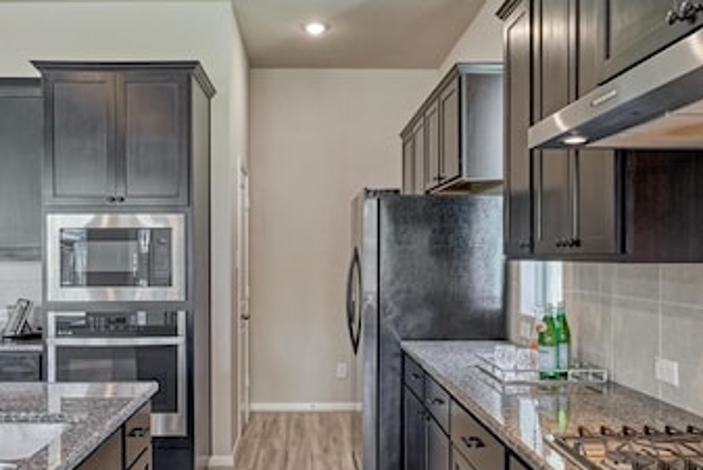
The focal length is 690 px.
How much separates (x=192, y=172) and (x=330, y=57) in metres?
2.26

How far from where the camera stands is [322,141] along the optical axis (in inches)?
241

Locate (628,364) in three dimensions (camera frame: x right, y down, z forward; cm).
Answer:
(101, 48, 255)

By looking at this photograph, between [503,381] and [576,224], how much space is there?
0.70 metres

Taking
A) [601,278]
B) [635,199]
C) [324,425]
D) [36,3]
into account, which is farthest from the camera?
[324,425]

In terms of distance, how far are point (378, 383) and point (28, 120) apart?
268 cm

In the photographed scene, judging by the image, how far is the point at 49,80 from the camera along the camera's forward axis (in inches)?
152

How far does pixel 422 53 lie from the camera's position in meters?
5.68

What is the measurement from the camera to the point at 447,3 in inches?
180

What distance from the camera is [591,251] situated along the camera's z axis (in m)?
2.12

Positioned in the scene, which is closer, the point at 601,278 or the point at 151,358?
the point at 601,278

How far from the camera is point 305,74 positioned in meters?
6.13

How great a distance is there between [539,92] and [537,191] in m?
0.35

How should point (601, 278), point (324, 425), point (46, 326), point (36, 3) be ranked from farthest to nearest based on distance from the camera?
point (324, 425), point (36, 3), point (46, 326), point (601, 278)

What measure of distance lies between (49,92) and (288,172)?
99.5 inches

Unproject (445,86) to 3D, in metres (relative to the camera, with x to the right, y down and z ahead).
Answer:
(0.53, -0.84, 3.98)

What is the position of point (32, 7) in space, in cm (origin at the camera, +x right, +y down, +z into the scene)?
(-213, -151, 452)

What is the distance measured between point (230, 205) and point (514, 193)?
2.31m

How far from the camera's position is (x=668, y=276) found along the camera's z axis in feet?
7.48

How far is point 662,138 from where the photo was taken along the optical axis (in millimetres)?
1837

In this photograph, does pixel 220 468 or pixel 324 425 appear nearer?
pixel 220 468

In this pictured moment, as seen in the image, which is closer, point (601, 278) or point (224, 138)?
point (601, 278)

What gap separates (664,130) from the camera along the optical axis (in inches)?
67.7
